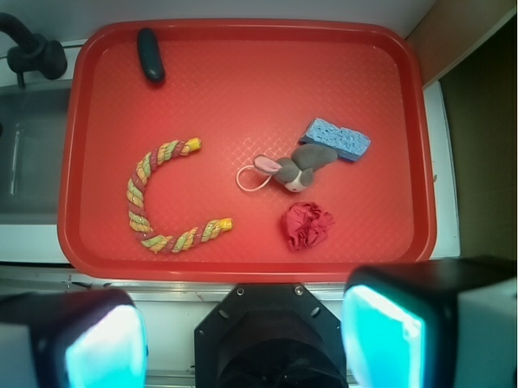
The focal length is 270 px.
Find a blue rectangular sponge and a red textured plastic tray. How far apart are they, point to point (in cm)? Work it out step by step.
Blue rectangular sponge: pixel (336, 139), depth: about 28.9 cm
Red textured plastic tray: pixel (244, 73), depth: about 31.9 cm
Difference across the image: about 13.3 cm
Depth difference = 31.9 - 28.9 = 3.0 cm
Total distance = sqrt(difference across the image^2 + depth difference^2) = sqrt(13.3^2 + 3.0^2) = 13.6 cm
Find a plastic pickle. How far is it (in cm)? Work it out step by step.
Pixel: (151, 55)
Opposite edges: (139, 58), (159, 53)
Span in the image = sqrt((159 - 139)^2 + (58 - 53)^2) = 21 px
True span: about 2.5 cm
Distance = focal length * true span / span in the image = 270 * 2.5 / 21 = 32.1 cm
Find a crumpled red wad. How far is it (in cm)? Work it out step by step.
Pixel: (307, 225)
Opposite edges: (286, 229), (332, 219)
Span in the image = sqrt((332 - 286)^2 + (229 - 219)^2) = 47 px
True span: about 4.7 cm
Distance = focal length * true span / span in the image = 270 * 4.7 / 47 = 27.0 cm
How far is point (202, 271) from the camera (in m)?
0.28
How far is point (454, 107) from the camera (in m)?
0.32
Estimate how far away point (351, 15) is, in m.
0.31
